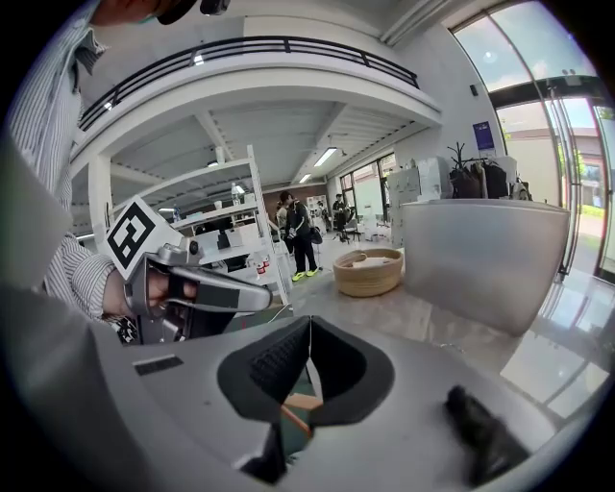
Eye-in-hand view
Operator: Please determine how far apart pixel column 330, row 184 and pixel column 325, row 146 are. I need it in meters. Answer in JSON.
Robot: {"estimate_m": 1.60}
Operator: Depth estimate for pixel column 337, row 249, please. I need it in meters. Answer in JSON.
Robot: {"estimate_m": 4.29}
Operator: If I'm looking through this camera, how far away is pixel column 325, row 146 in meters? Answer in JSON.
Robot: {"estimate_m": 3.44}
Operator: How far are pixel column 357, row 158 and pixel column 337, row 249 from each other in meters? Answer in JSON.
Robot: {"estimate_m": 3.06}
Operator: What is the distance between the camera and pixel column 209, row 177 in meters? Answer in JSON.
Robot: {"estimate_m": 1.31}
